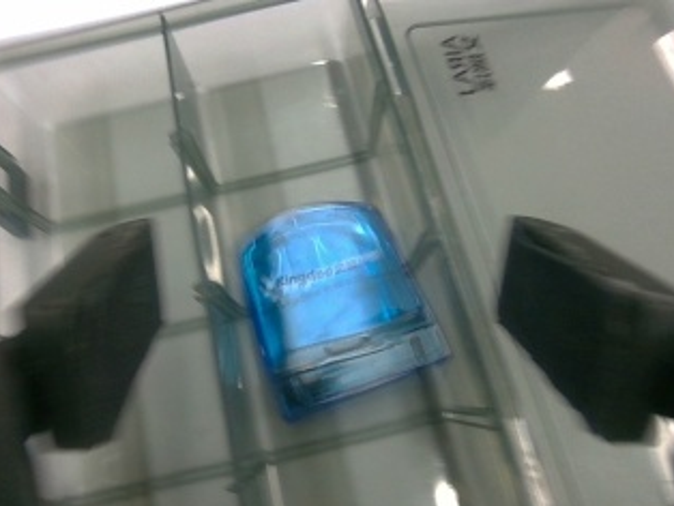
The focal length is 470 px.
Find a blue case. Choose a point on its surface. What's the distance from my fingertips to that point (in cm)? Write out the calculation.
Where the fingertips would meet: at (332, 284), depth ≈ 11.2 cm
Blue case: at (338, 305), depth ≈ 14.0 cm
Forward = object depth - fingertip depth = 14.0 - 11.2 = 2.8 cm
Right of the fingertips ≈ 0.4 cm
Down from the fingertips ≈ 0.8 cm
Distance = √(forward² + right² + down²) = √(2.8² + 0.4² + 0.8²) = 2.9 cm
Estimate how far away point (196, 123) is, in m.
0.189
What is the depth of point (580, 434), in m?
0.145
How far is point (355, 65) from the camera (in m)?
0.194
